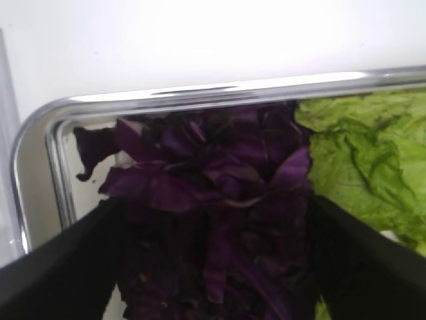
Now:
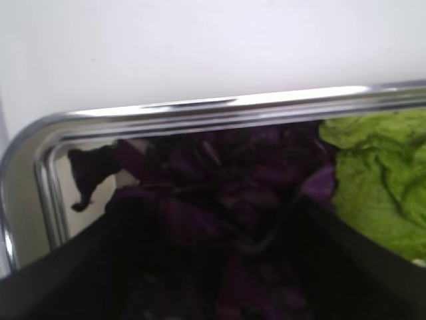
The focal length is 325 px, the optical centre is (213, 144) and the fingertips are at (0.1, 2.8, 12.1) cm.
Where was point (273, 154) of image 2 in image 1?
[253, 134]
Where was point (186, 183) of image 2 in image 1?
[176, 160]
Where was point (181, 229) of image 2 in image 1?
[171, 200]
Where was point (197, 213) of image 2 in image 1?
[185, 186]
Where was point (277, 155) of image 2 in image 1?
[257, 135]
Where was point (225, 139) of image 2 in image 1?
[210, 119]
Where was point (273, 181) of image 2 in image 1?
[253, 158]
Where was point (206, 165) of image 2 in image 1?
[193, 143]
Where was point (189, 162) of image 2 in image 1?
[179, 141]
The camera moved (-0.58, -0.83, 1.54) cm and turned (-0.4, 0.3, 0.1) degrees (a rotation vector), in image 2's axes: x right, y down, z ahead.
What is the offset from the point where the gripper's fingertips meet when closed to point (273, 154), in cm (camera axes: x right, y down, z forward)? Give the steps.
In image 1: (253, 134)
Lens distortion: small
Without the rotation = (253, 134) rotated by (0.4, -0.3, -0.1) degrees = (251, 132)
Parallax in x = 251 − 273 = -22 px
Pixels from centre = 251 − 213 = 38 px
Depth = (focal length × move right − pixels from centre × move ahead) ÷ parallax = (325 × (-0.58) − 38 × 1.54) ÷ (-22) = (-188.5 − 58.52) ÷ (-22) = -247.02 ÷ (-22) = 11.2 cm
Right of the camera = (x − centre x) × depth ÷ focal length = (273 − 213) × 11.2 ÷ 325 = 2.1 cm
Down from the camera = (y − centre y) × depth ÷ focal length = (154 − 144) × 11.2 ÷ 325 = 0.3 cm
Offset = (right, down, depth) − fingertips = (2.1, 0.3, 11.2) − (0.1, 2.8, 12.1) = (2.0, -2.5, -0.9) cm
Between the fingers? no
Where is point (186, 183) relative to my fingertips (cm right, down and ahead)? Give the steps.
In image 1: (176, 160)
Lens distortion: small
Without the rotation = (176, 160) rotated by (0.4, -0.3, -0.1) degrees = (174, 158)
Parallax in y = 158 − 183 = -25 px
Pixels from centre = 158 − 144 = 14 px
Depth = (focal length × move down − pixels from centre × move ahead) ÷ parallax = (325 × (-0.83) − 14 × 1.54) ÷ (-25) = (-269.75 − 21.56) ÷ (-25) = -291.31 ÷ (-25) = 11.7 cm
Right of the camera = (x − centre x) × depth ÷ focal length = (186 − 213) × 11.7 ÷ 325 = -1.0 cm
Down from the camera = (y − centre y) × depth ÷ focal length = (183 − 144) × 11.7 ÷ 325 = 1.4 cm
Offset = (right, down, depth) − fingertips = (-1.0, 1.4, 11.7) − (0.1, 2.8, 12.1) = (-1.1, -1.4, -0.4) cm
Between the fingers? maybe
